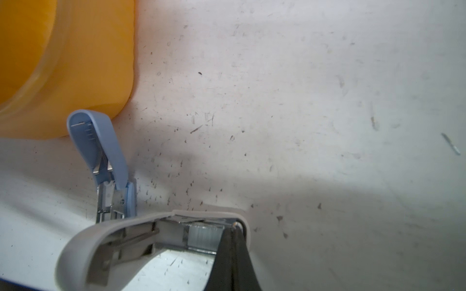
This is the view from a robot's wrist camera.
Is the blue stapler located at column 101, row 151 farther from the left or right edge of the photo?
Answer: Right.
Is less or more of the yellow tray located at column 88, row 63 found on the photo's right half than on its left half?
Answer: Less.
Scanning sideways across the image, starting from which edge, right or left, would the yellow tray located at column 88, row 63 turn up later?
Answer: Right.
